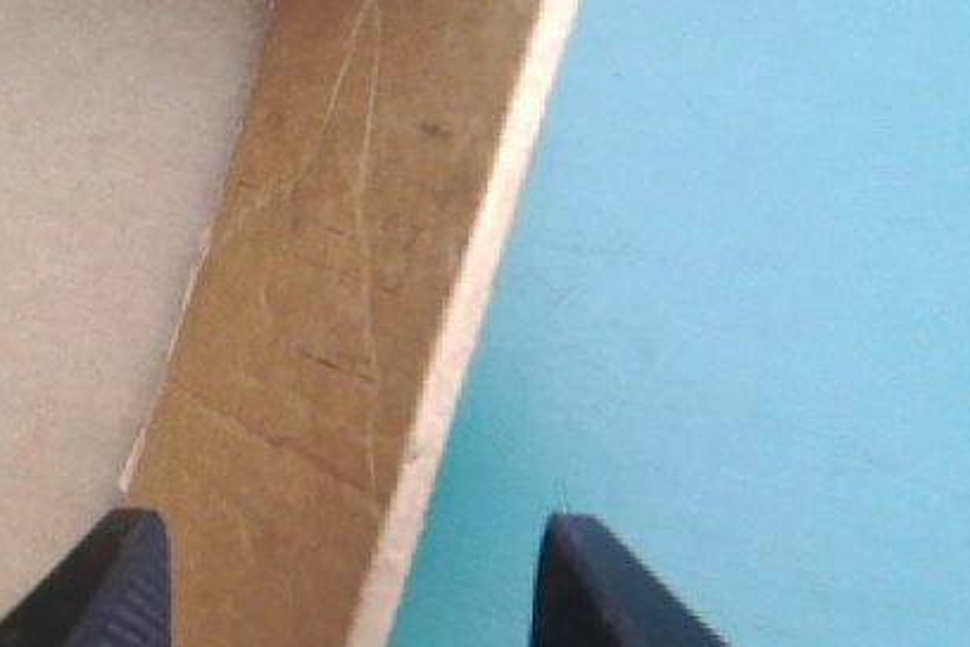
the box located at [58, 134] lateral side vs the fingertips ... left
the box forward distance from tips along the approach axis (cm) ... 15
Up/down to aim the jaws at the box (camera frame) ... up
